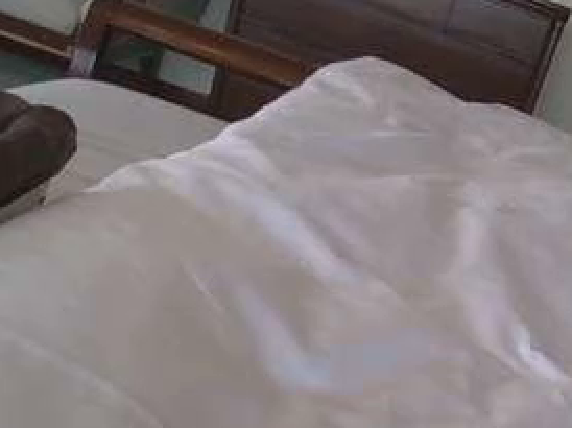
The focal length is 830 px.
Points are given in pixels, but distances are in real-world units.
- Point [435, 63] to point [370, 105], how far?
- About 1.975 meters
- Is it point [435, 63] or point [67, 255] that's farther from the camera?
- Point [435, 63]
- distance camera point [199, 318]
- About 0.345 meters
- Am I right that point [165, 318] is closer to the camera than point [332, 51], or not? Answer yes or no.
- Yes
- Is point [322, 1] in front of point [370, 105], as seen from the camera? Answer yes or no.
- No
